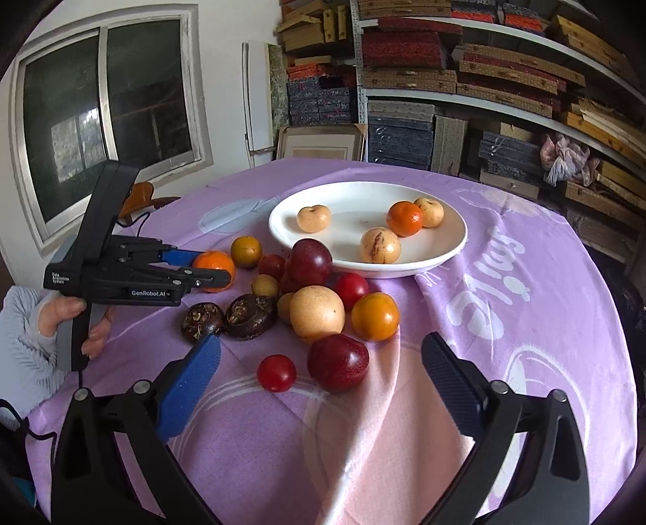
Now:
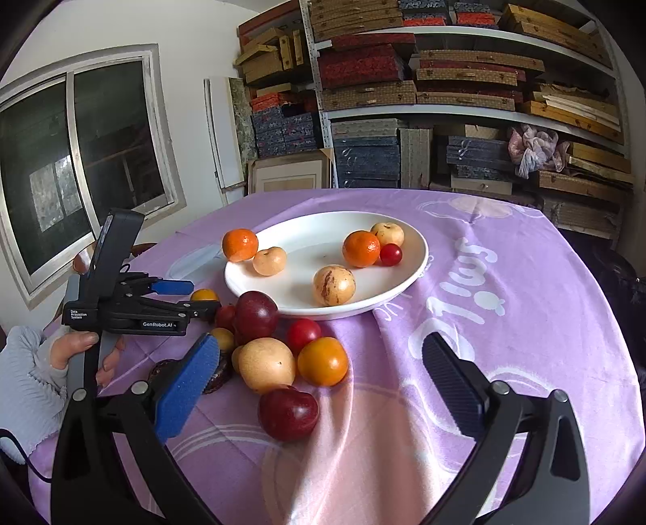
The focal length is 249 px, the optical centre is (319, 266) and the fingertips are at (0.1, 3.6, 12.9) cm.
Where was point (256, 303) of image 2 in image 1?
[314, 250]
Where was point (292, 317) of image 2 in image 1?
[343, 270]
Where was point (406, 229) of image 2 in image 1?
[446, 207]
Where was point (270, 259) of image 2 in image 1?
[316, 216]
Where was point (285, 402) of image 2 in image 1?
[340, 350]
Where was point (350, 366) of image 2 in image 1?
[398, 323]
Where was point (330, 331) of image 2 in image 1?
[377, 288]
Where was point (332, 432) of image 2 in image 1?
[380, 384]
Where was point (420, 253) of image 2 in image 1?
[460, 231]
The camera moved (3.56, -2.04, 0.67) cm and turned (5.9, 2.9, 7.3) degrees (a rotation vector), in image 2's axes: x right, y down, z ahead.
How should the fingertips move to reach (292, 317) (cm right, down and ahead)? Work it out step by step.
Same point in image 1: (343, 270)
Lens distortion: small
Corrected for the turn = (343, 270) rotated by (-5.9, -2.9, -7.3) degrees = (332, 293)
Disparity in x = 332 − 292 = 40 px
Pixels from centre = 332 − 319 = 13 px
Depth = (focal length × move right − pixels from centre × move ahead) ÷ disparity = (249 × 3.56 − 13 × 0.67) ÷ 40 = (886.44 − 8.71) ÷ 40 = 877.73 ÷ 40 = 21.9 cm
Right of the camera = (x − centre x) × depth ÷ focal length = (292 − 319) × 21.9 ÷ 249 = -2.4 cm
Down from the camera = (y − centre y) × depth ÷ focal length = (317 − 266) × 21.9 ÷ 249 = 4.5 cm
From the fingertips = (right, down, depth) − fingertips = (-2.4, 4.5, 21.9) − (0.1, 3.6, 12.9) = (-2.5, 0.9, 9.0) cm
If I closed now, would that point be between the fingertips? no
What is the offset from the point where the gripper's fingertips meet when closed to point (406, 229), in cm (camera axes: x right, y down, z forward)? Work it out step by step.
Same point in image 1: (446, 207)
Lens distortion: too large to triangulate
Depth by eye ≈ 33.1 cm
Right of the camera ≈ 12.1 cm
Down from the camera ≈ -5.2 cm
From the fingertips = (right, down, depth) − fingertips = (12.1, -5.2, 33.1) − (0.1, 3.6, 12.9) = (12.0, -8.8, 20.2) cm
If I closed now, would that point be between the fingertips? no
